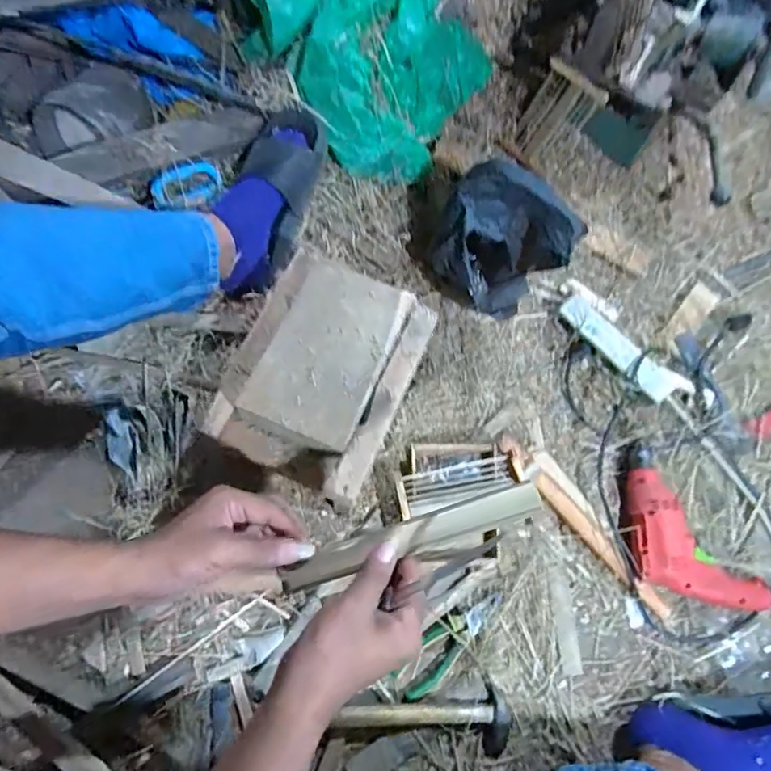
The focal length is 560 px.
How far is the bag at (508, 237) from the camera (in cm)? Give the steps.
Edge pixels: (444, 285), (550, 185)
True size ≈ 19.6 cm
Apparent size = √((550 - 444)² + (285 - 185)²) = 146 px
Depth = focal length × true size / apparent size = 560 × 19.6 / 146 = 75.2 cm
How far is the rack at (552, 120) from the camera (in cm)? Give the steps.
Edge pixels: (583, 74), (522, 163)
True size ≈ 17.2 cm
Apparent size = √((583 - 522)² + (163 - 74)²) = 108 px
Depth = focal length × true size / apparent size = 560 × 17.2 / 108 = 89.2 cm
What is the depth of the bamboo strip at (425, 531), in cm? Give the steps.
Edge pixels: (282, 583), (542, 501)
True size ≈ 21.4 cm
Apparent size = √((542 - 282)² + (583 - 501)²) = 273 px
Depth = focal length × true size / apparent size = 560 × 21.4 / 273 = 43.9 cm
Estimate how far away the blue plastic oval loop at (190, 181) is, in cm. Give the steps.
Edge pixels: (148, 188), (223, 184)
True size ≈ 11.2 cm
Apparent size = √((223 - 148)² + (188 - 184)²) = 75 px
Depth = focal length × true size / apparent size = 560 × 11.2 / 75 = 83.6 cm
